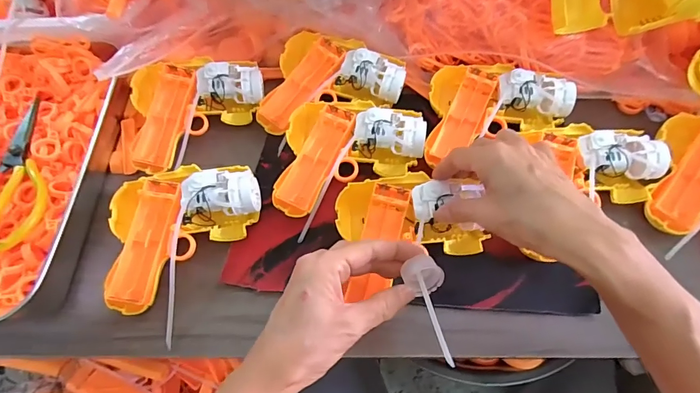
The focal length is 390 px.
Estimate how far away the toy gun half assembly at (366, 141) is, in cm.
37.4
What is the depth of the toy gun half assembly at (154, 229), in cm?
34.9
